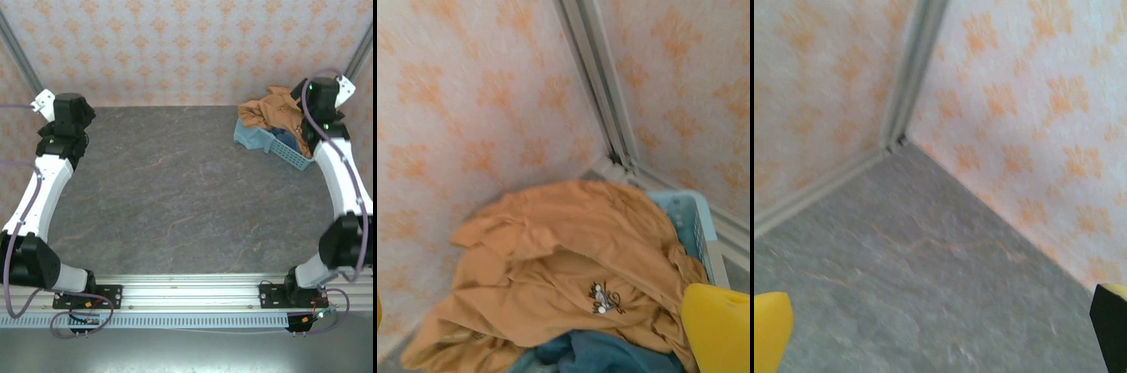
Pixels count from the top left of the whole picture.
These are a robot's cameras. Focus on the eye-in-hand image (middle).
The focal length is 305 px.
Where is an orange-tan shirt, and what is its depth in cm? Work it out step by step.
Position in the image: (565, 255)
Opposite edges: (454, 276), (705, 276)
Span in pixels = 705 − 454 = 251 px
True span ≈ 27.9 cm
Depth = focal length × true span ÷ span in pixels = 305 × 27.9 ÷ 251 = 33.9 cm
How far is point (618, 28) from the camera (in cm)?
36.3
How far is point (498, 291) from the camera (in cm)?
32.6
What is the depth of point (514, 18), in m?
0.360
